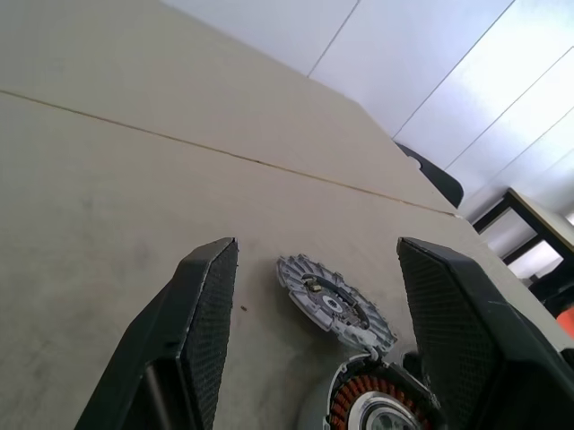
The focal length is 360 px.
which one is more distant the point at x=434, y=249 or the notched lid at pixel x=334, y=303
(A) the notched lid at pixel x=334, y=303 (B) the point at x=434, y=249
A
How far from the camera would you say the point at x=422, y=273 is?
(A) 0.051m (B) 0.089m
B
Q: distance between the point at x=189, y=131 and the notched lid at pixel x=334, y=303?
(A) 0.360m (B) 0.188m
B
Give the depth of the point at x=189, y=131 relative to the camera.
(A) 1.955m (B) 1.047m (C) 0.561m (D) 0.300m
D
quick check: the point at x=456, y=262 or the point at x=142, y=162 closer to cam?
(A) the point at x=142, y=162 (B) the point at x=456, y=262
B
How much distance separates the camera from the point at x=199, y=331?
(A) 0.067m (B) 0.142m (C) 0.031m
A
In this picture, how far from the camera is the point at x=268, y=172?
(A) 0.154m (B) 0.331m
B
